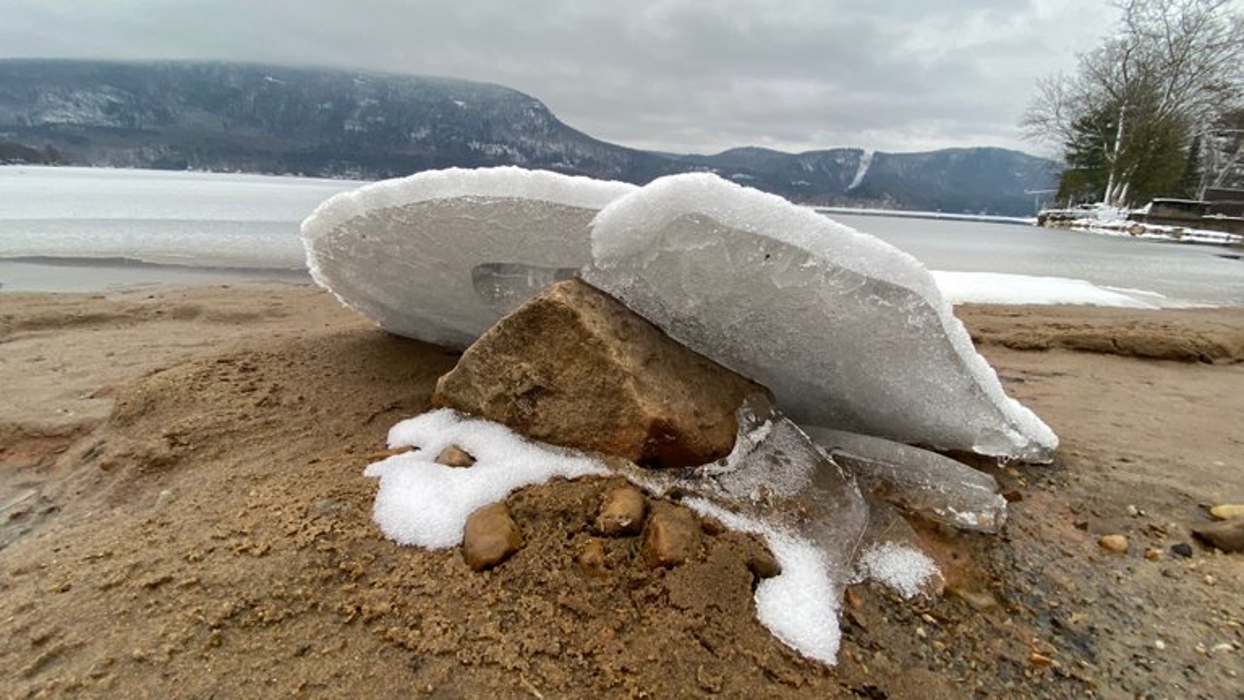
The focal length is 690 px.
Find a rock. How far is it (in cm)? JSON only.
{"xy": [598, 383], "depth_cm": 67.4}
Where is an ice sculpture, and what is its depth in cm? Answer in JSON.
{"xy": [807, 316], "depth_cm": 67.1}
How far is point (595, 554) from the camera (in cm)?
57.0
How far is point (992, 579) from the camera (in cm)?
61.8
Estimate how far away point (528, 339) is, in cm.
70.1
